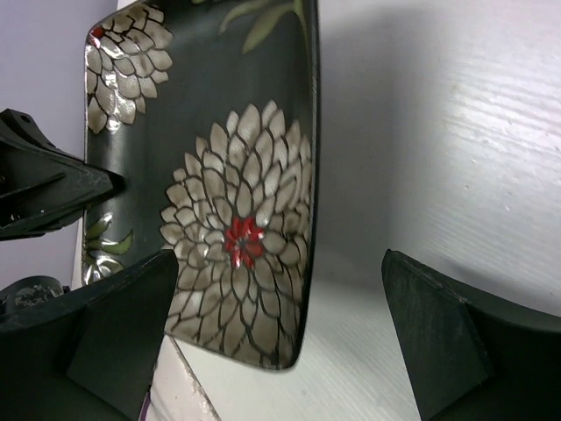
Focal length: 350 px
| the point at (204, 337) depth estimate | 17 cm |
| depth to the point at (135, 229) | 23 cm |
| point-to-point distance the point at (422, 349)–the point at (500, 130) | 10 cm |
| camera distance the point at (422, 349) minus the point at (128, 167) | -13 cm |
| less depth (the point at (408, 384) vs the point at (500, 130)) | the point at (500, 130) |
